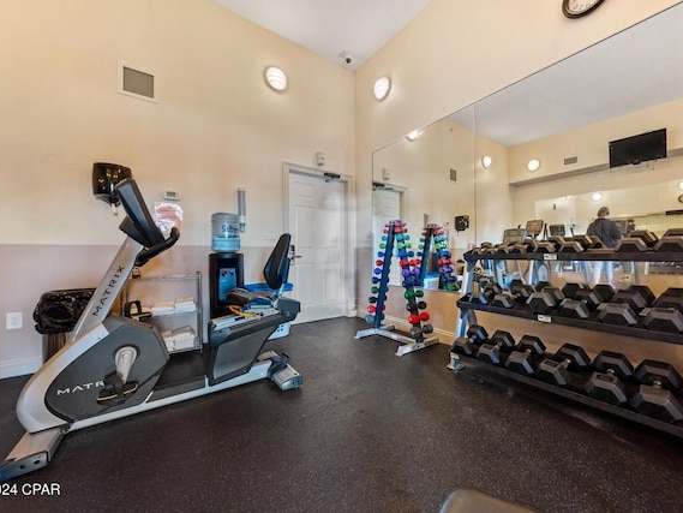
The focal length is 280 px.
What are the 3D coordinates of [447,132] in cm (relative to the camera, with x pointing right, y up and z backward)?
(120, 139, -309)

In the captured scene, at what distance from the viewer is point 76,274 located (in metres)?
2.66

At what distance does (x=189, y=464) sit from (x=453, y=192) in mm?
3150

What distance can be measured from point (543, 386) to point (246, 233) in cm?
322

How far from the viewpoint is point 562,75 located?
7.02ft

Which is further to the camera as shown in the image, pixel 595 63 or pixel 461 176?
pixel 461 176

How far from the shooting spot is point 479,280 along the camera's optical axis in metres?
2.58

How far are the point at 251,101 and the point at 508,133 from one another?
2961 mm

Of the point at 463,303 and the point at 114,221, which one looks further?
the point at 114,221

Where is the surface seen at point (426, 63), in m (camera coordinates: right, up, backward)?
(1.00, 2.24, -3.20)

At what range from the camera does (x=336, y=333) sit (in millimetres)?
3503

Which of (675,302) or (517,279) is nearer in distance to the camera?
(675,302)

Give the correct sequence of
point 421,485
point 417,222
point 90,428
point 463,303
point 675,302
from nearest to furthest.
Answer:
point 421,485
point 675,302
point 90,428
point 463,303
point 417,222

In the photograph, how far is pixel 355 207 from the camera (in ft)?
14.4

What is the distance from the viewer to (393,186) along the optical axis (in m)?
3.88

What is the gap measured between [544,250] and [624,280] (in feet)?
2.15

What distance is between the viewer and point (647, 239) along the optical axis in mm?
1486

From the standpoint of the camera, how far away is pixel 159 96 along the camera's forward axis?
3.01 m

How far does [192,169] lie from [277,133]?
1173mm

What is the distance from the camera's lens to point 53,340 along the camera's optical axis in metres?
2.33

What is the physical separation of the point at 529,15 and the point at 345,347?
3447 mm

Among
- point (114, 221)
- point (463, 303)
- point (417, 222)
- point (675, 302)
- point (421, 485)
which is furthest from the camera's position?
point (417, 222)

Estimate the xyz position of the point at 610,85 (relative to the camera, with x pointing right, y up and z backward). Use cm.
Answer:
(195, 123, -191)
